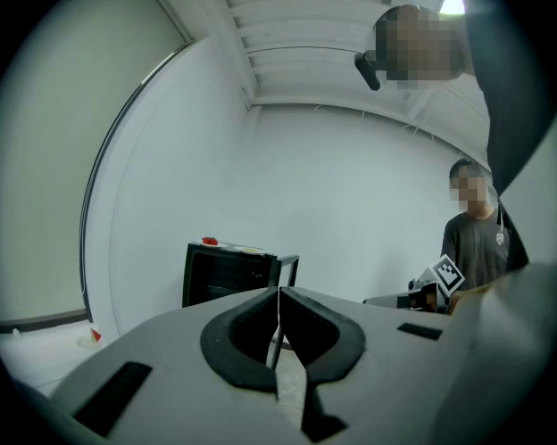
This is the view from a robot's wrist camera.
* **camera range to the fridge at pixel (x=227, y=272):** 58.4 centimeters
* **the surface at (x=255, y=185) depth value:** 131.2 centimeters
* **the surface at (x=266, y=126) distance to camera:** 139.6 centimeters
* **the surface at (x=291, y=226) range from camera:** 121.5 centimeters
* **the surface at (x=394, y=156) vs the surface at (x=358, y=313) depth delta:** 107.9 centimeters
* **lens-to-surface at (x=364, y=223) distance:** 112.4 centimeters
